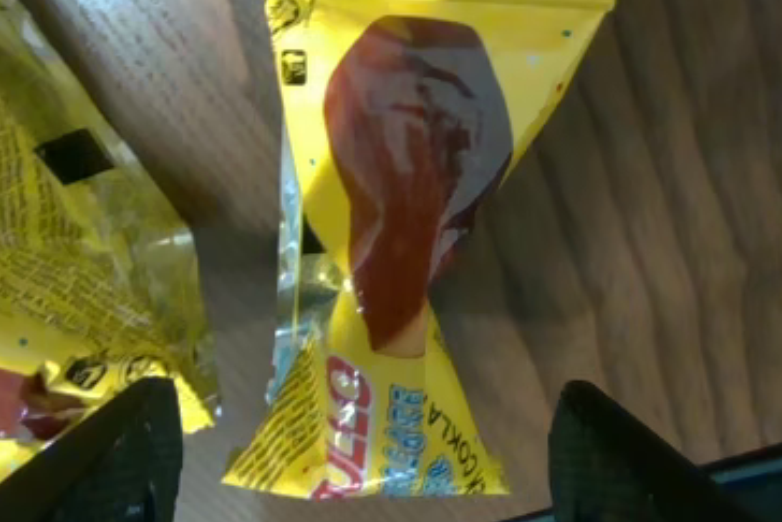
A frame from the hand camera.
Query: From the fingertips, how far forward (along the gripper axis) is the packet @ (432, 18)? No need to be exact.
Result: 3cm
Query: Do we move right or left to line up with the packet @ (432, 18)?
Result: Right
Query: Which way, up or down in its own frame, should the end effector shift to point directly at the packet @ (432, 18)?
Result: Up
